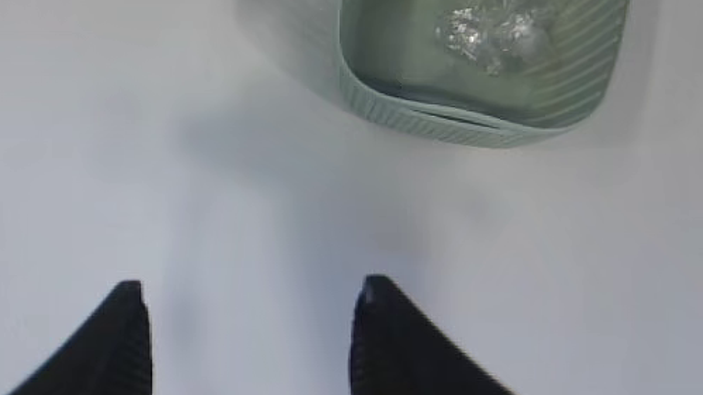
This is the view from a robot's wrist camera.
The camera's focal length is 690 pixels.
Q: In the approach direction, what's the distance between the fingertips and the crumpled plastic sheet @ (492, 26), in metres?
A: 0.35
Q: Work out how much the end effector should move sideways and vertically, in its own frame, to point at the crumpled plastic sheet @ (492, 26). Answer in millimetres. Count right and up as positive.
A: (168, -40)
